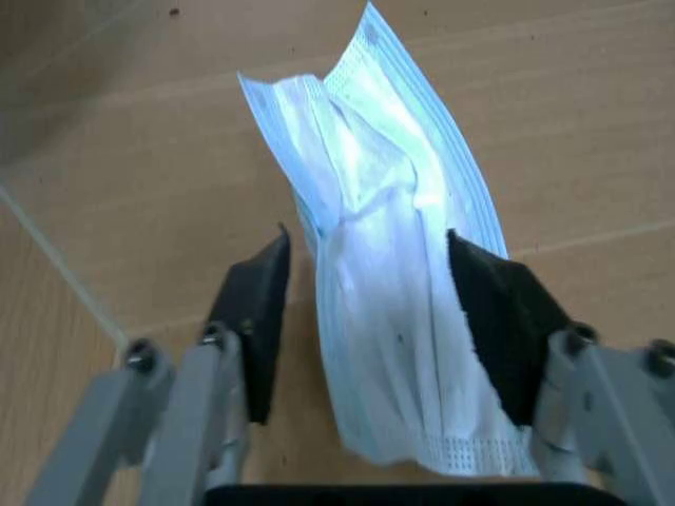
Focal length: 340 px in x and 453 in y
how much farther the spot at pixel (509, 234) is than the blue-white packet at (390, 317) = 3.0 cm
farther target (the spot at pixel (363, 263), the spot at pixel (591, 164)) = The spot at pixel (591, 164)
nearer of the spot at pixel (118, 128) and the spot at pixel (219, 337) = The spot at pixel (219, 337)
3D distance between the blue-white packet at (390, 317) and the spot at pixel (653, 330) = 12.1 cm
